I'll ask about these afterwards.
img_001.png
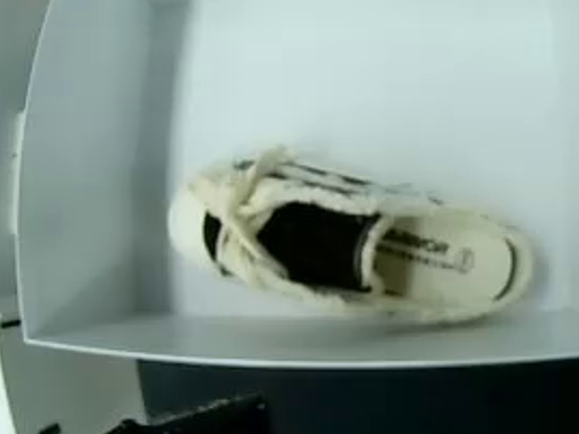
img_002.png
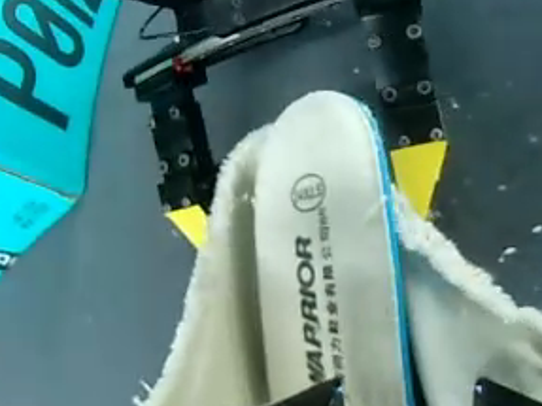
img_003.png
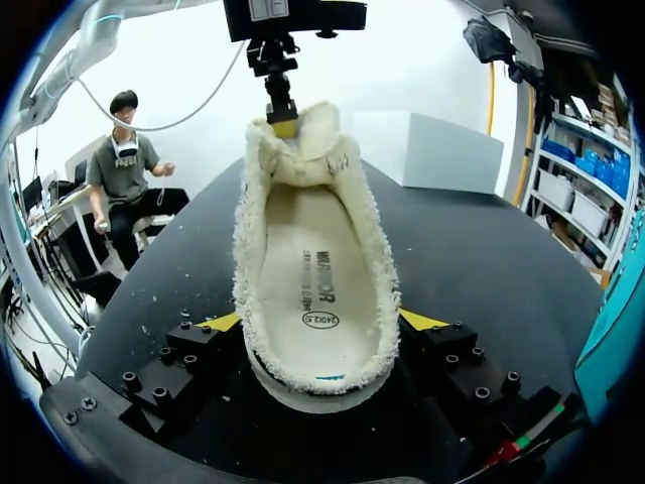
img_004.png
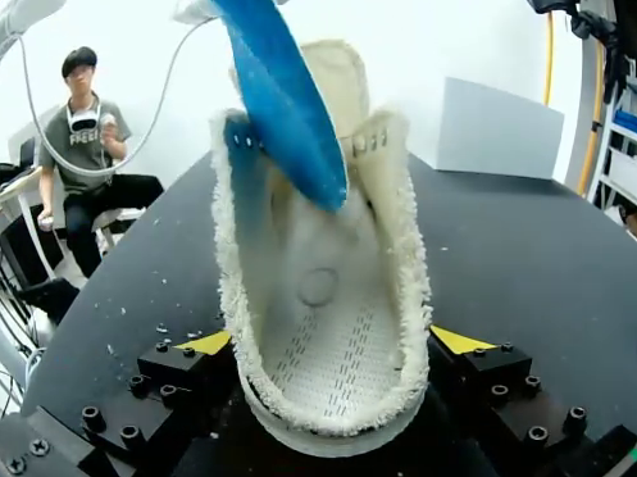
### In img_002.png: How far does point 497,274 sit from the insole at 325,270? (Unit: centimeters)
7.4

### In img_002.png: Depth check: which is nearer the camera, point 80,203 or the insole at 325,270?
insole at 325,270

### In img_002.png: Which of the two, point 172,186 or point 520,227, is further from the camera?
point 172,186

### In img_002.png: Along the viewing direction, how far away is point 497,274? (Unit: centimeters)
13.6

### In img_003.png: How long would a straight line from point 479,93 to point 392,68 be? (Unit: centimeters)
87.8

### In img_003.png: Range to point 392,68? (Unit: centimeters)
115.3

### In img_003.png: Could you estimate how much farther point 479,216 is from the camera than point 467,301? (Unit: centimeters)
14.6

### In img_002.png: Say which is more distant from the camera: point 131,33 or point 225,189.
point 131,33

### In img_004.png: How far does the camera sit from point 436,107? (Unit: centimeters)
33.0

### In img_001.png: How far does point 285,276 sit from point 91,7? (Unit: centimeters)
27.0

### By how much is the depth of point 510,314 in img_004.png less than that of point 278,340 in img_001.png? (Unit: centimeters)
13.6

